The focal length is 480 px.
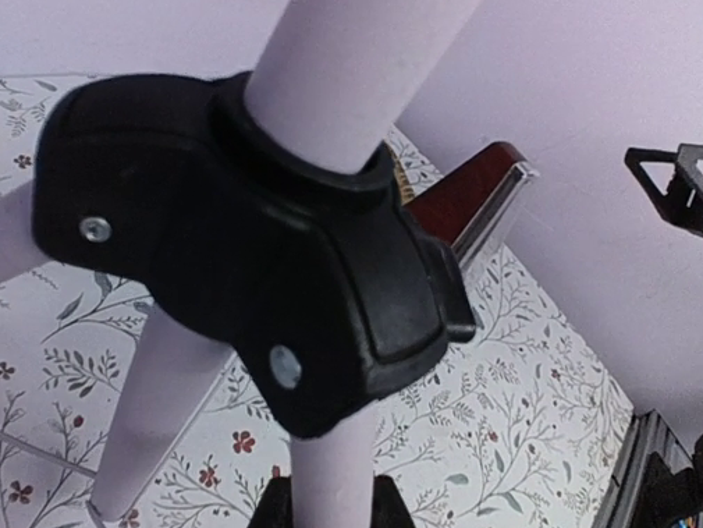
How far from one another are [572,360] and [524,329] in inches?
3.92

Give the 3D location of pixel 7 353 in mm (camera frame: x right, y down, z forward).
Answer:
(-210, 56, 235)

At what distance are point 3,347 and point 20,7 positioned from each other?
0.329m

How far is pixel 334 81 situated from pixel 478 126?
776mm

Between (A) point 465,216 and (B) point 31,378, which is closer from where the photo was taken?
(B) point 31,378

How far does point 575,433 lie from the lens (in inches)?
19.33

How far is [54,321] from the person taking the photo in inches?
10.57

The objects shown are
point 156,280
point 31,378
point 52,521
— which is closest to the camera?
point 156,280

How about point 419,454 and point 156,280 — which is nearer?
point 156,280

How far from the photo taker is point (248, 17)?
534 mm

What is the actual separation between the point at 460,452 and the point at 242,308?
37.6 cm

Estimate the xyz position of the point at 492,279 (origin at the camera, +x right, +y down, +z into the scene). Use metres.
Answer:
(0.187, 0.021, 0.613)

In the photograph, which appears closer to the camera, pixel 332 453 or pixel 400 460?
pixel 332 453

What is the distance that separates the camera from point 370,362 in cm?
5.2

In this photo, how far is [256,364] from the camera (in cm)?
6.3

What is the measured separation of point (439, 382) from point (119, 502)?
0.316m

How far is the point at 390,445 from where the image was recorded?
1.155ft

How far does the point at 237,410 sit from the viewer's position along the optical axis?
0.304 metres

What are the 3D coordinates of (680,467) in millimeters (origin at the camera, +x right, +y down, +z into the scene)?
(523, 322, 584)

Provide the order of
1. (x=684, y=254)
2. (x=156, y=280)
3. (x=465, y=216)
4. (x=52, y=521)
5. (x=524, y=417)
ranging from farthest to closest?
(x=684, y=254)
(x=524, y=417)
(x=465, y=216)
(x=52, y=521)
(x=156, y=280)

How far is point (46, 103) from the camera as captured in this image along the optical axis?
38.6cm

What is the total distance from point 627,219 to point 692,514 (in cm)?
42.9

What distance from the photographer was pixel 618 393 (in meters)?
0.615
